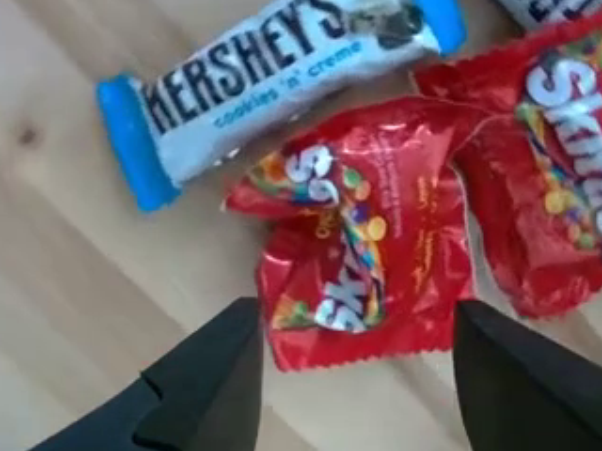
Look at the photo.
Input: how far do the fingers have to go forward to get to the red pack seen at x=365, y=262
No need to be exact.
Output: The along-axis distance from the fingertips to the red pack seen at x=365, y=262 works out to 0.04 metres.
